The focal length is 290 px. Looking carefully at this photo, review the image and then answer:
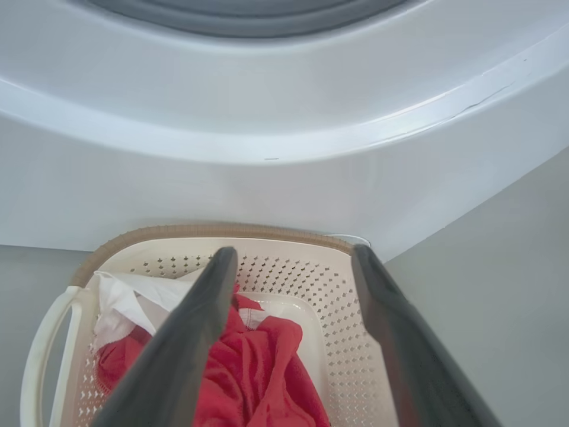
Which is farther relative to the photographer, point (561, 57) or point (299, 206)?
point (299, 206)

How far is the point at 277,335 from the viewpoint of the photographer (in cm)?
28.8

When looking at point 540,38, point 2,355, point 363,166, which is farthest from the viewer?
point 2,355

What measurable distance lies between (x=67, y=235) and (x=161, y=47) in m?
0.24

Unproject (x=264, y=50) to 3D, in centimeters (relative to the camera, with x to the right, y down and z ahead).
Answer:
(-1.0, -8.8, 15.2)

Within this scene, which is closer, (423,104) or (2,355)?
(423,104)

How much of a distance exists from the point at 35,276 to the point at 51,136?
0.24 m

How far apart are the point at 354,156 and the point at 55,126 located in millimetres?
197

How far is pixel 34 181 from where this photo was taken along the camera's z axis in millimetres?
214

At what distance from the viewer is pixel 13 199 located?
0.765 feet

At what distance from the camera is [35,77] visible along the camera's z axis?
0.16 meters

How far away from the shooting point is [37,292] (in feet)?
1.08

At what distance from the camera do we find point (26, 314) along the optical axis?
12.47 inches

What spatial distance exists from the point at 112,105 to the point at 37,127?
1.82 inches

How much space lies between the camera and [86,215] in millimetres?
261

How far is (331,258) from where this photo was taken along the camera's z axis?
30.7 centimetres

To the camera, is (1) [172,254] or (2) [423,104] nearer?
(2) [423,104]

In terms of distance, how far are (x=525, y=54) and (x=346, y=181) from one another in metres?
0.13

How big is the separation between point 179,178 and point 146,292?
0.353 feet

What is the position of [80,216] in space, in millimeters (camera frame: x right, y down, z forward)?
(-185, 3, 263)

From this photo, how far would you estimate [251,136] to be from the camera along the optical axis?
203mm

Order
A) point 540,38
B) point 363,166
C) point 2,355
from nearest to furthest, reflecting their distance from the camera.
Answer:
point 540,38 < point 363,166 < point 2,355

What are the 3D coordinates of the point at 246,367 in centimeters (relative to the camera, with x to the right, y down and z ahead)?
(-3.3, 13.7, 25.8)
